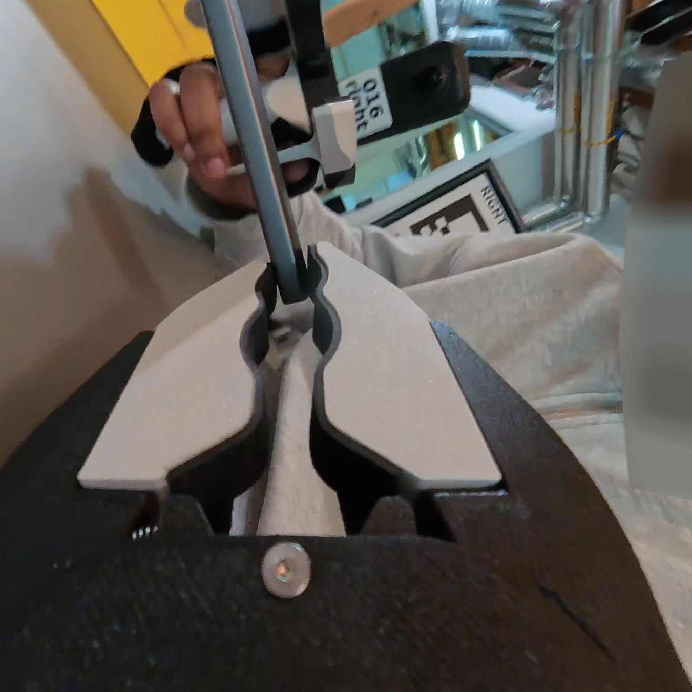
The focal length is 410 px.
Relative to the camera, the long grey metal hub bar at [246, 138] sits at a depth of 11 centimetres.
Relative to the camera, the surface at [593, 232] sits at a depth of 310 centimetres.
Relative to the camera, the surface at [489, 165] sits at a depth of 90 centimetres.
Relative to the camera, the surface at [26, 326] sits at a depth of 13 centimetres.
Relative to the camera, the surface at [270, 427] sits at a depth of 32 centimetres.
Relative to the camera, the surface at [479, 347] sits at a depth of 36 centimetres.
